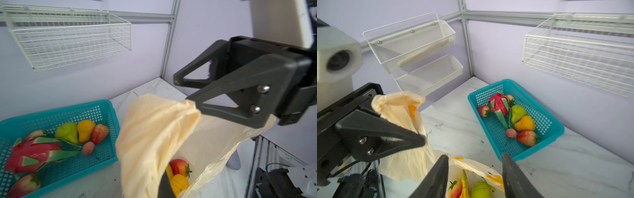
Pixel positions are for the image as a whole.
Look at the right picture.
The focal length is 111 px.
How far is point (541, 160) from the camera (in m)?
0.423
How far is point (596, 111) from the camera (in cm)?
40.0
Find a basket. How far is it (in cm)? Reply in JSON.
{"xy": [540, 147], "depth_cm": 36.0}
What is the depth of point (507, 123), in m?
0.537
